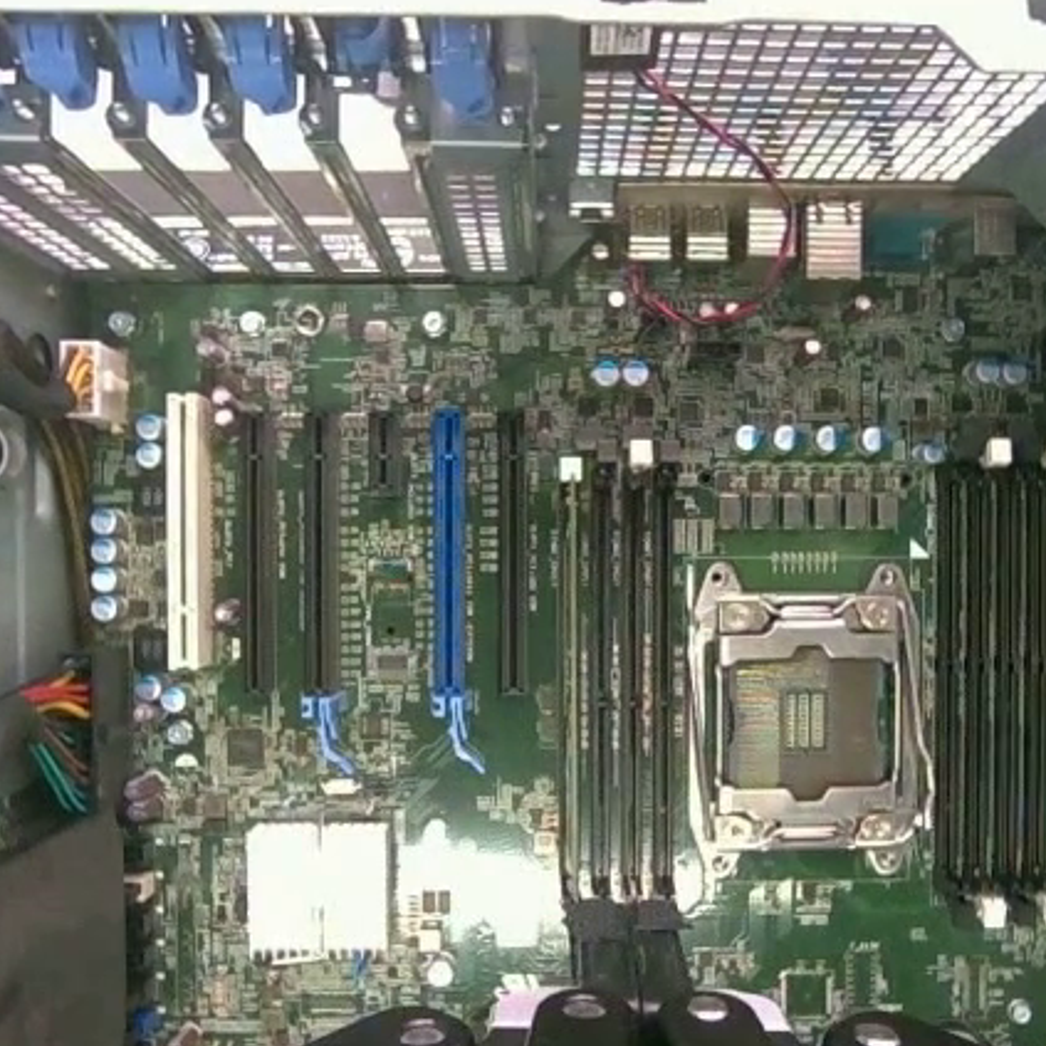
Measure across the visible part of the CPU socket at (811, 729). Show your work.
Actual size ~ 8.3 cm
Edges: (811, 594), (811, 846)
Apparent size = 846 - 594 = 252 px
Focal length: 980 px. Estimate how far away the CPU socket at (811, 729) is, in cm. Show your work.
Distance = focal length * actual size / apparent size = 980 * 8.3 / 252 = 32.3 cm
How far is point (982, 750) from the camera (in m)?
0.320
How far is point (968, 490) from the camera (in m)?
0.319
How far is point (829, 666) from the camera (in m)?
0.318
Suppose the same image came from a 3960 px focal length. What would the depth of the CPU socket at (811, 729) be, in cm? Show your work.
Distance = focal length * actual size / apparent size = 3960 * 8.3 / 252 = 130.4 cm
